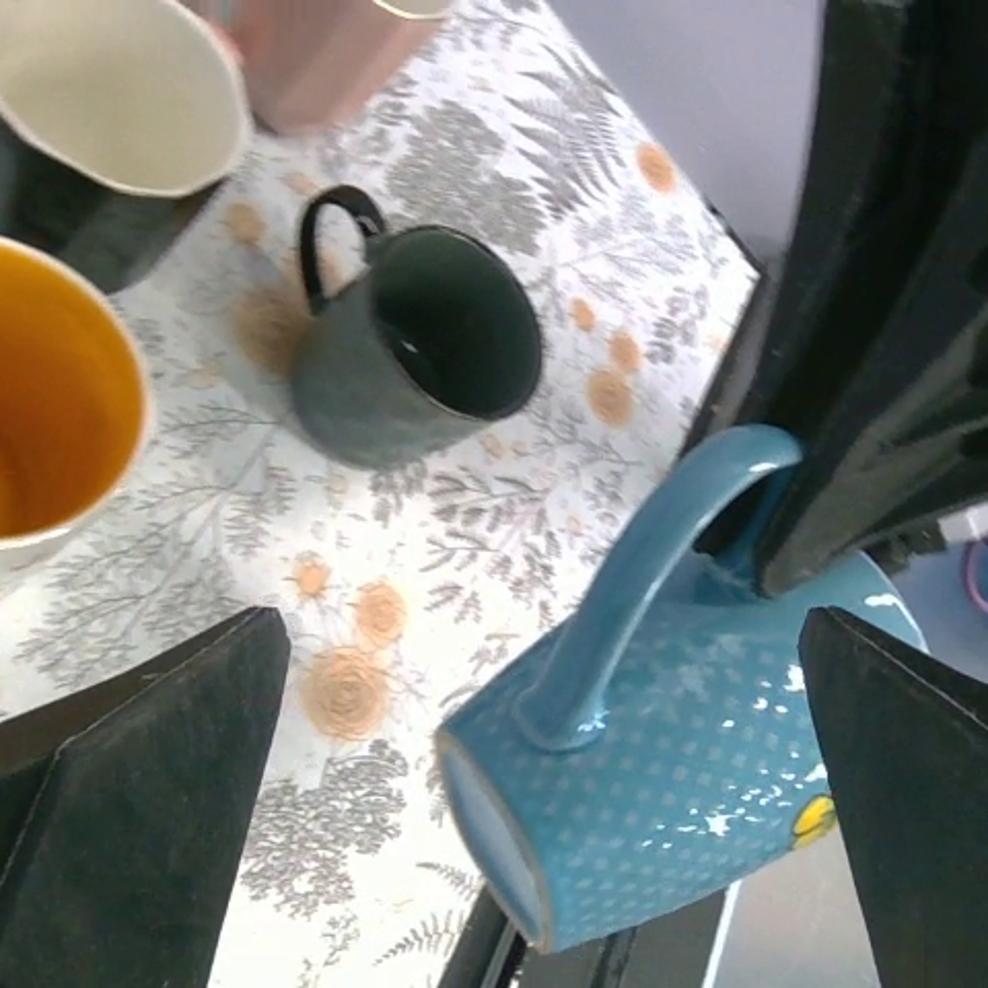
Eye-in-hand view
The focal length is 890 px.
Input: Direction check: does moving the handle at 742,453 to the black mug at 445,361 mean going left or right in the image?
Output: left
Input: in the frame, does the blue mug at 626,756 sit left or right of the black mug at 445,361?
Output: right
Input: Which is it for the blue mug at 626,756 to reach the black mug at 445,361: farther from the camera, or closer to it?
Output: farther
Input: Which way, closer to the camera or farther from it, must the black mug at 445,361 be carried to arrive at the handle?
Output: closer
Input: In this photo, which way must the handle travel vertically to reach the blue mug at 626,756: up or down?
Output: down
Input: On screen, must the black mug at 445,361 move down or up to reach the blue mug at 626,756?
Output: down
